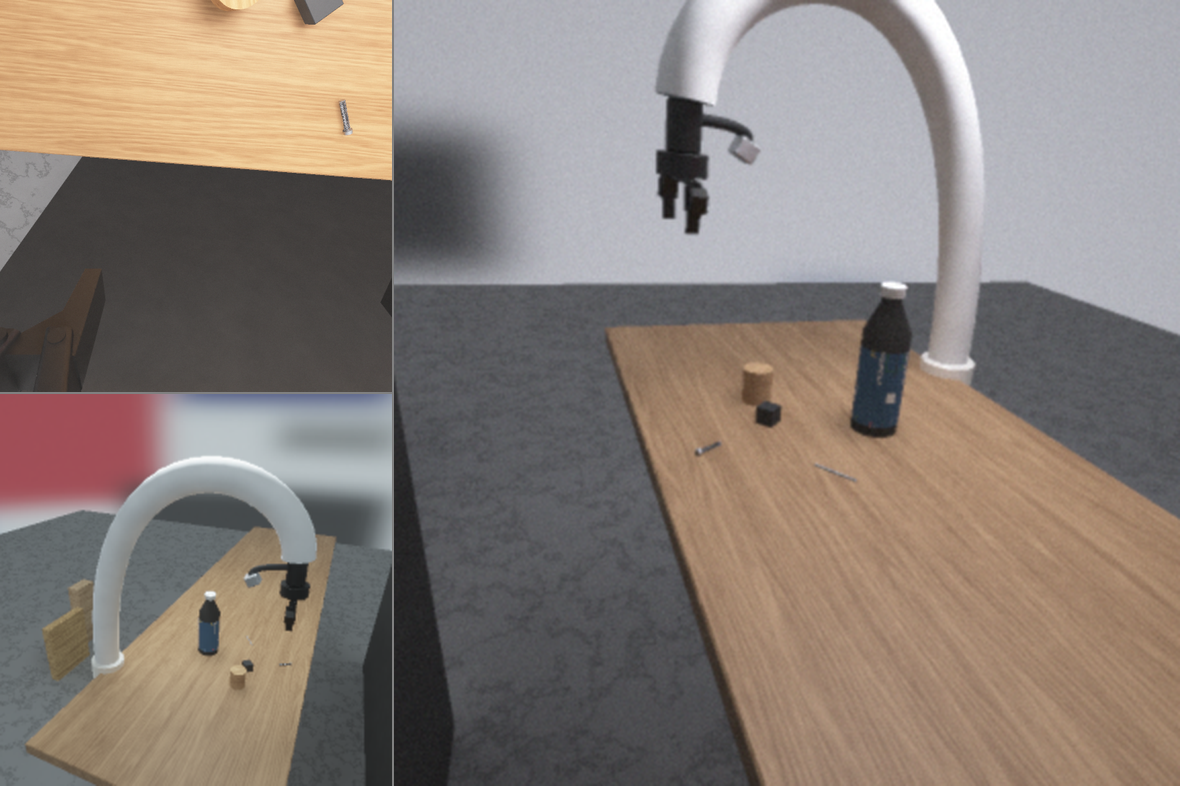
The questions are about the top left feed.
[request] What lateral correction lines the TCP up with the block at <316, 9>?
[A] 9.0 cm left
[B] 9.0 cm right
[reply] [B] 9.0 cm right
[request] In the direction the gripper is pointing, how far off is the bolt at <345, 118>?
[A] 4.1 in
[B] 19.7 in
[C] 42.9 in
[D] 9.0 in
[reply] [D] 9.0 in
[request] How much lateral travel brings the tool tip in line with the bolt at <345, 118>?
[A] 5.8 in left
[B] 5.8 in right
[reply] [B] 5.8 in right
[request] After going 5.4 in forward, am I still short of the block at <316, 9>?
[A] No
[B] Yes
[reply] [B] Yes
